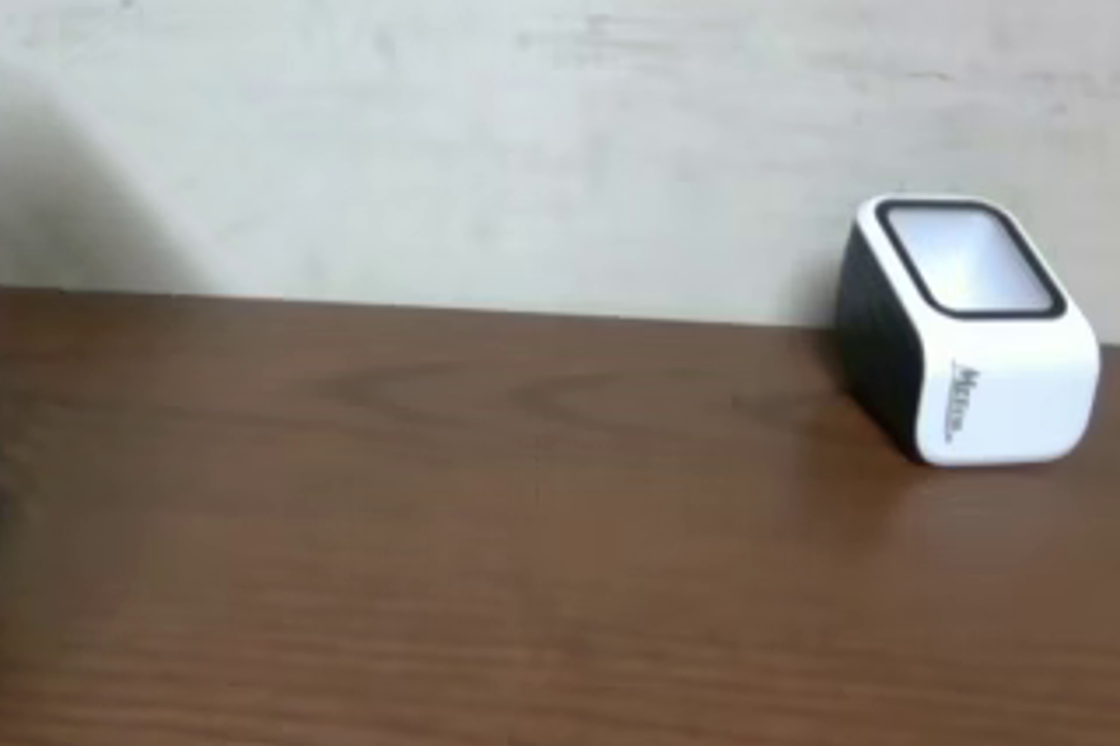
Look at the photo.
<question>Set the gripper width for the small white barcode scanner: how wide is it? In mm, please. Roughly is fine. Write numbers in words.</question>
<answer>one hundred thirteen millimetres</answer>
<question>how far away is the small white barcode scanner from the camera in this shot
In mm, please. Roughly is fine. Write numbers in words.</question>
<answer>four hundred seventy-seven millimetres</answer>
